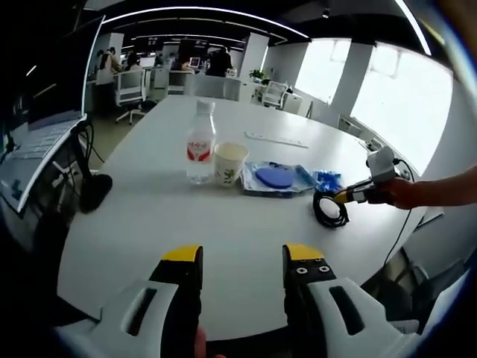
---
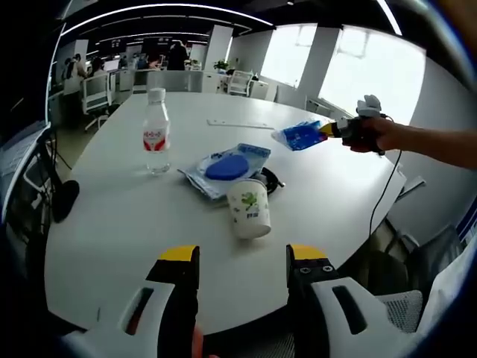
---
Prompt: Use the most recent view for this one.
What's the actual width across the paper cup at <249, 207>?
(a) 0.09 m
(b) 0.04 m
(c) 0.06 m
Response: c

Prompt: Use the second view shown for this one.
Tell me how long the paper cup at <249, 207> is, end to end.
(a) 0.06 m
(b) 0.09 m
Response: b

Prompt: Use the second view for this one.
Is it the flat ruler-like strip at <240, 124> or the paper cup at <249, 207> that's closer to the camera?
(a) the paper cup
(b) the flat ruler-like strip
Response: a

